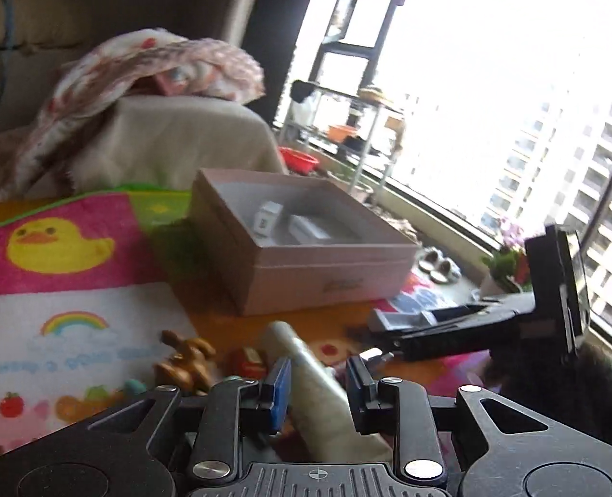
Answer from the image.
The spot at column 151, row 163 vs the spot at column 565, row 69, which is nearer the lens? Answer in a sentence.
Of the spot at column 151, row 163 and the spot at column 565, row 69, nearest the camera position is the spot at column 151, row 163.

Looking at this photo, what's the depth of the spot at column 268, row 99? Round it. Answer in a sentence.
The estimated depth of the spot at column 268, row 99 from the camera is 45 inches.

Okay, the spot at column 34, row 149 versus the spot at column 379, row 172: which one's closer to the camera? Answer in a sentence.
Between the spot at column 34, row 149 and the spot at column 379, row 172, the one more in the foreground is the spot at column 34, row 149.

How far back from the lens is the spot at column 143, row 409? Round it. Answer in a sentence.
The spot at column 143, row 409 lies at roughly 3 inches from the camera.

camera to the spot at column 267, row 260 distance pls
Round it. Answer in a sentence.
The distance between the lens and the spot at column 267, row 260 is 11 inches.

